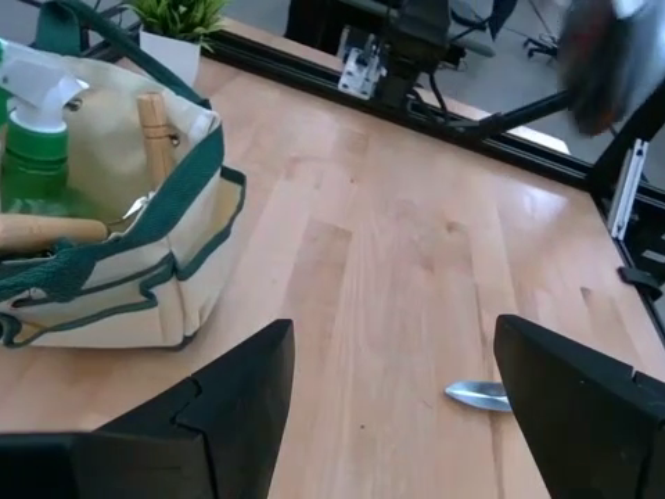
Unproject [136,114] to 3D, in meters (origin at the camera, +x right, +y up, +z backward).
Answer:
(-0.127, 0.088, -0.298)

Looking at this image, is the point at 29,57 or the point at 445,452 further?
the point at 445,452

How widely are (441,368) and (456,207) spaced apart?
25.4cm

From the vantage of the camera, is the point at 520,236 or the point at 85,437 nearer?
the point at 85,437

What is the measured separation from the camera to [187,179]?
0.24 metres

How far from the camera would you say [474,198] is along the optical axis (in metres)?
0.59

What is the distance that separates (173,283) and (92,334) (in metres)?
0.06

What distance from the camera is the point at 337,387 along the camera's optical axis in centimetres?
33.8

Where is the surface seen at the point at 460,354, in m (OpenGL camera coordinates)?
(0.115, -0.093, -0.395)

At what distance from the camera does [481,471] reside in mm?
319

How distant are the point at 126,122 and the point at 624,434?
316mm

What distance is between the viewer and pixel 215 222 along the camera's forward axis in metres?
0.27

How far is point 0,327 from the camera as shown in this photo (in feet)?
0.71

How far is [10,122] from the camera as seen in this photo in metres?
0.25

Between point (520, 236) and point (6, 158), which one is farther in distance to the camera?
point (520, 236)

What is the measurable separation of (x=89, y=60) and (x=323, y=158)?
0.30 m

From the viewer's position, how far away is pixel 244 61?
67.1 centimetres

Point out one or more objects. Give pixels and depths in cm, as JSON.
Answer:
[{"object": "green spray bottle", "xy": [39, 132], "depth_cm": 26.0}]
